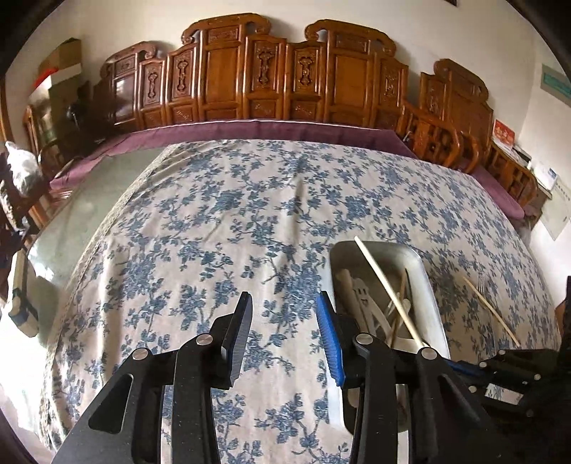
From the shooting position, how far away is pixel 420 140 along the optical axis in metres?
0.867

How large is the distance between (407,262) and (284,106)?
110.1cm

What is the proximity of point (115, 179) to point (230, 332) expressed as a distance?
1.928 ft

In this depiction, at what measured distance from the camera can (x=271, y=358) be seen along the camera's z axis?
0.201 m

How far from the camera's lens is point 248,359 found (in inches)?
7.81

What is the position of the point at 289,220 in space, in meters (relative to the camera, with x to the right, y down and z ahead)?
(0.006, -0.019, 0.347)

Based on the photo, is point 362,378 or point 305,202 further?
point 305,202

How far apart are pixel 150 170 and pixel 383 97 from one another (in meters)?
1.209

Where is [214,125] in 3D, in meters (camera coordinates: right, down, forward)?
(-0.364, -0.556, 1.004)

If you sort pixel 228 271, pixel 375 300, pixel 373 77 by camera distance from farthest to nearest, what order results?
1. pixel 373 77
2. pixel 228 271
3. pixel 375 300

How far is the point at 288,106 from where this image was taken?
1065 mm

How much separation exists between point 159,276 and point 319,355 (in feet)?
0.746

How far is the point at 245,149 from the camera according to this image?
532 millimetres

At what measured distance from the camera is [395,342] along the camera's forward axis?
20.0 centimetres

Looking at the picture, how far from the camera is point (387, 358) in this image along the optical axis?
0.214 feet

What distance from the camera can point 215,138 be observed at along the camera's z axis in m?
0.885

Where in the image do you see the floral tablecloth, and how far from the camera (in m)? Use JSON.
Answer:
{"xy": [214, 232], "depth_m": 0.323}

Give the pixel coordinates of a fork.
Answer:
(482, 282)

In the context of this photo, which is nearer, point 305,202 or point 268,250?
point 268,250
